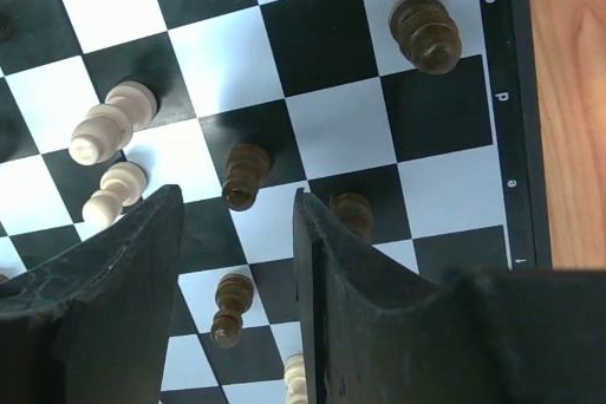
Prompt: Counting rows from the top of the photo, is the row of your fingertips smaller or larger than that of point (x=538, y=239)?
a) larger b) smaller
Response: b

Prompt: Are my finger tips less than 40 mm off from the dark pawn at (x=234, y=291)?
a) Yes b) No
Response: b

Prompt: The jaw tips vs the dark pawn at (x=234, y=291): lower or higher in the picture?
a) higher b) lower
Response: a

